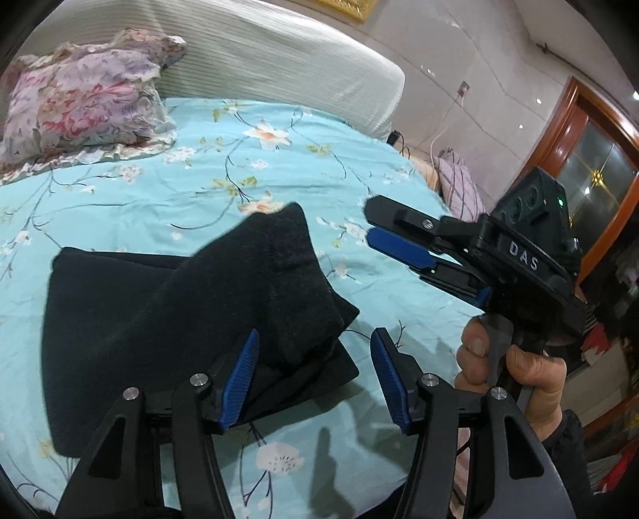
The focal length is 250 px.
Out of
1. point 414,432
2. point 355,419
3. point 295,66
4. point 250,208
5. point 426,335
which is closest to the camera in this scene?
point 414,432

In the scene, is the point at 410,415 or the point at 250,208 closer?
the point at 410,415

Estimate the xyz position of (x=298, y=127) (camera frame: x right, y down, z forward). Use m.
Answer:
(-0.040, -0.352, 0.550)

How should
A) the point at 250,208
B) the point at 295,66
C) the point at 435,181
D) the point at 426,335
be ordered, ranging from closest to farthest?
the point at 426,335 < the point at 250,208 < the point at 295,66 < the point at 435,181

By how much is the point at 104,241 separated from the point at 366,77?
2.765 feet

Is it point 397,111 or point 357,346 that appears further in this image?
point 397,111

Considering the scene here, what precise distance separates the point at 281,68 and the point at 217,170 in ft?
1.288

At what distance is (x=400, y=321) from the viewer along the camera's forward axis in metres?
0.273

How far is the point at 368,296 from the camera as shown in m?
0.282

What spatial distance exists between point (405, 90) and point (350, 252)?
1.147m

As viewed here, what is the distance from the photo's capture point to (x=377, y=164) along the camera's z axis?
2.056 feet

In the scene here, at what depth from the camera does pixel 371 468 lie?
156mm

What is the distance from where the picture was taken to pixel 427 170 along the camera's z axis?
4.236ft

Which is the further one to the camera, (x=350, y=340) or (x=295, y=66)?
(x=295, y=66)

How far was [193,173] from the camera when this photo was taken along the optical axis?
33.7cm

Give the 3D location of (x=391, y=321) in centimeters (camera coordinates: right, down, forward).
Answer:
(8.8, 6.3, 26.8)

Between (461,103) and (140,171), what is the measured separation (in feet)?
5.779

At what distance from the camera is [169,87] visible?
37.2 cm

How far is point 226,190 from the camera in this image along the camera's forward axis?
33.3cm

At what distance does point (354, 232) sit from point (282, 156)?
0.225 m

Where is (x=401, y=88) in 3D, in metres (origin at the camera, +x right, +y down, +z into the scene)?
(0.332, -0.684, 0.715)

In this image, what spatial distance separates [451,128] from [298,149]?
1.420 m

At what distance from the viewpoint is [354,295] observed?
0.903ft
